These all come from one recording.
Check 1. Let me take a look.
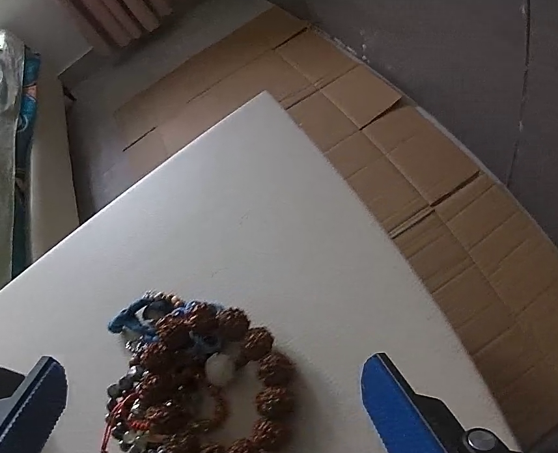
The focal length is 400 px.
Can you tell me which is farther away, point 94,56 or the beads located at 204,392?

point 94,56

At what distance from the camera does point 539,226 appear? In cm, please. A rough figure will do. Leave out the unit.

62

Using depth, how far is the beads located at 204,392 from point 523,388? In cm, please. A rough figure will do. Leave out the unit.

54

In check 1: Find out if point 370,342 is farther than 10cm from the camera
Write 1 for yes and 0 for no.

1

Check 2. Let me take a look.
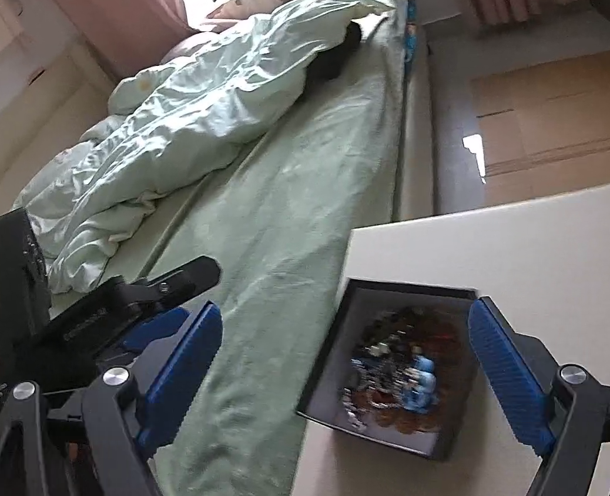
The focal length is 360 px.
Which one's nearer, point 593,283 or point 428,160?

point 593,283

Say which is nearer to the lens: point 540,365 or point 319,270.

point 540,365

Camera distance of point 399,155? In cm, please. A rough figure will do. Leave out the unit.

70

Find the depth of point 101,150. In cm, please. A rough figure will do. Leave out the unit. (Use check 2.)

113

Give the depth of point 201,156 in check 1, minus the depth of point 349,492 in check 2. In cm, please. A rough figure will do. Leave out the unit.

8

